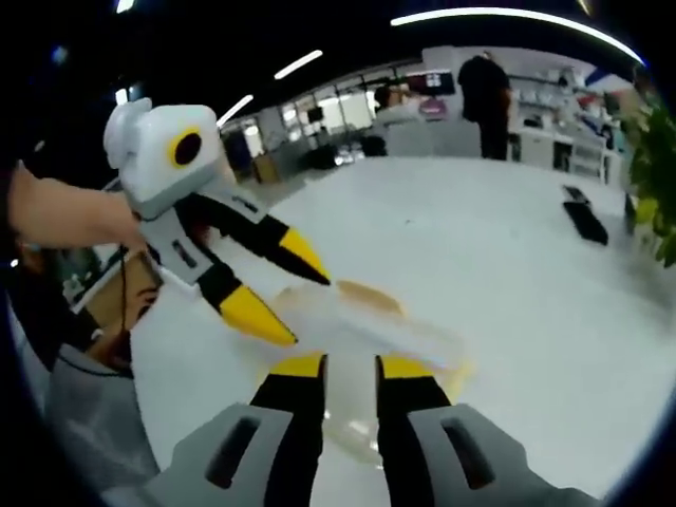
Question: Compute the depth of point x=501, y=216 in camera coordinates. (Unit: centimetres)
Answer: About 36.3 centimetres

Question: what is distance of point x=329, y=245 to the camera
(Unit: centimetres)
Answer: About 41.5 centimetres

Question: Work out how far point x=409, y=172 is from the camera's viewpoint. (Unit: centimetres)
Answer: About 69.5 centimetres

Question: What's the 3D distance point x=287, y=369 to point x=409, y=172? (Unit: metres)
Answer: About 0.728 metres

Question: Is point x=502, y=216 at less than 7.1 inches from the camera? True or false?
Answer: False

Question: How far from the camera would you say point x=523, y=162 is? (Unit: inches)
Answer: About 70.0 inches

